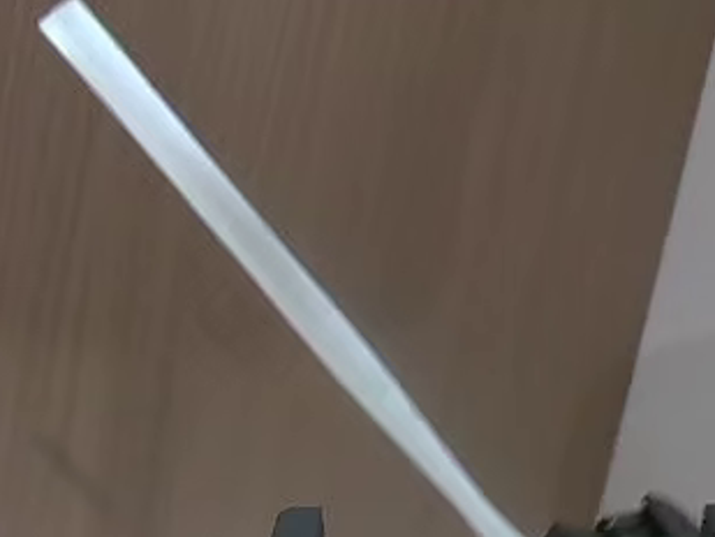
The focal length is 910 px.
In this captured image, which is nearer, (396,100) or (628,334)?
(396,100)

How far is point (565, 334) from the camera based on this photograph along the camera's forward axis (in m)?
0.656

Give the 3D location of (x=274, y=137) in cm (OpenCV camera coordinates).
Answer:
(-3.7, -6.0, 43.7)

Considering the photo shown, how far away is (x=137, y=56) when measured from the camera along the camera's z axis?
0.383m

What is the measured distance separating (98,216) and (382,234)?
0.533 feet

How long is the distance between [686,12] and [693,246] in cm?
16.9

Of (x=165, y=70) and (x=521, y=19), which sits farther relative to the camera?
(x=521, y=19)

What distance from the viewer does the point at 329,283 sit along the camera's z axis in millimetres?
483

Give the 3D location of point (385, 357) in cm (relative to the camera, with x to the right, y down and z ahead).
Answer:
(1.7, 5.2, 52.7)

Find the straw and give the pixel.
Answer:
(288, 299)

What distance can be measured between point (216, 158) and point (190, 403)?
0.380 ft

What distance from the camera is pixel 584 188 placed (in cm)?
62.0

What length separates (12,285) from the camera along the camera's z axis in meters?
0.372

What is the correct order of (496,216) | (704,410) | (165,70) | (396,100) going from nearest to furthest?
(165,70), (396,100), (496,216), (704,410)

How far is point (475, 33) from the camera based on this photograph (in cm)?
50.5

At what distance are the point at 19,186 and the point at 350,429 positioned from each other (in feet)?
0.766

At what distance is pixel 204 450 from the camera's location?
1.488 ft

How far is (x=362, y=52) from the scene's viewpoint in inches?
18.04
